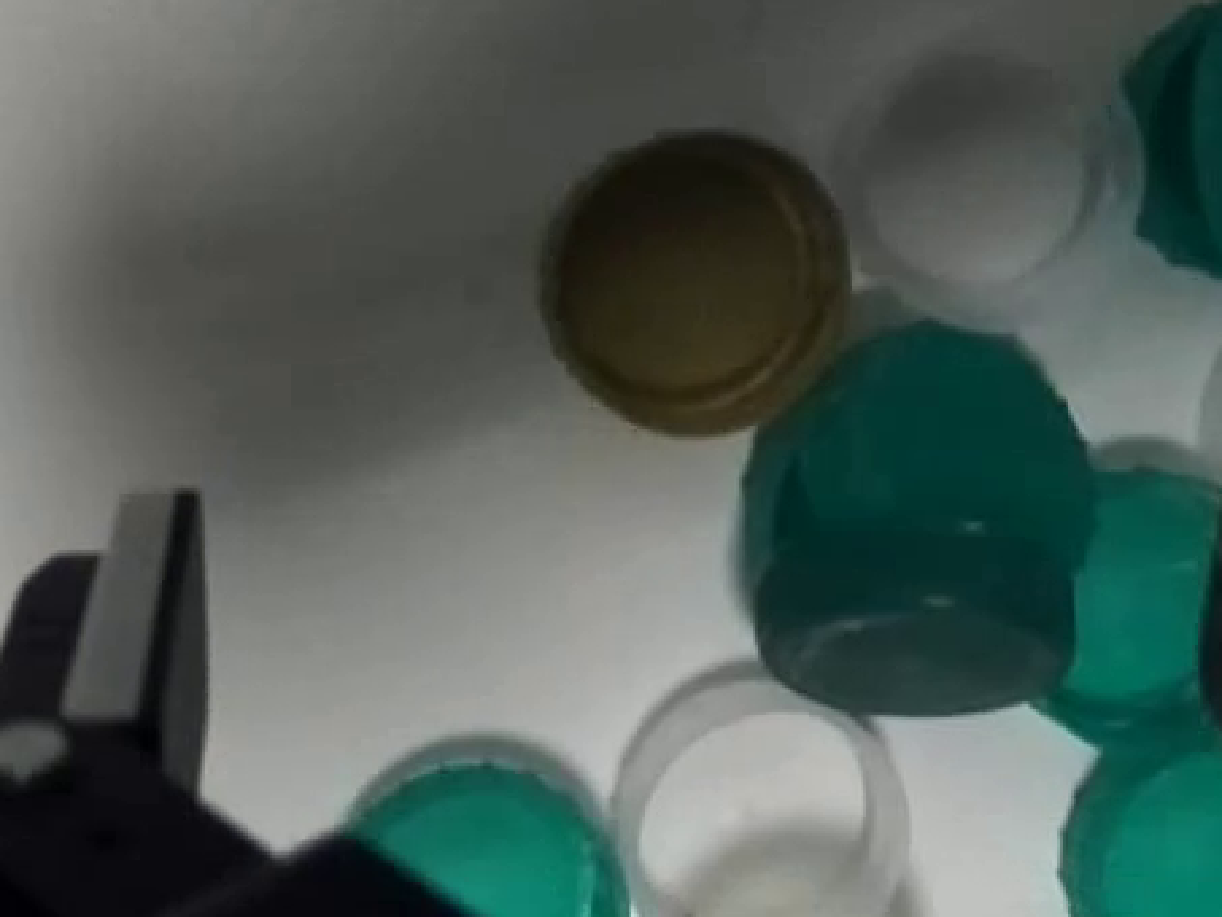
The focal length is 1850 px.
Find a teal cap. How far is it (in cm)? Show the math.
Position in the image: (1126, 689)
Opposite edges: (1113, 740), (1179, 473)
Size in pixels = sqrt((1179 - 1113)**2 + (740 - 473)**2) = 275 px
Real size ~ 4.0 cm
Depth = focal length * real size / size in pixels = 1850 * 4.0 / 275 = 26.9 cm
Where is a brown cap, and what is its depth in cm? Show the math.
Position in the image: (694, 238)
Opposite edges: (543, 285), (848, 285)
Size in pixels = 848 - 543 = 305 px
Real size ~ 4.1 cm
Depth = focal length * real size / size in pixels = 1850 * 4.1 / 305 = 24.9 cm
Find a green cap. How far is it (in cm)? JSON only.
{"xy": [478, 818], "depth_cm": 25.0}
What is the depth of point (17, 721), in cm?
11.8
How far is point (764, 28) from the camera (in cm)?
24.6
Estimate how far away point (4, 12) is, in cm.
22.9
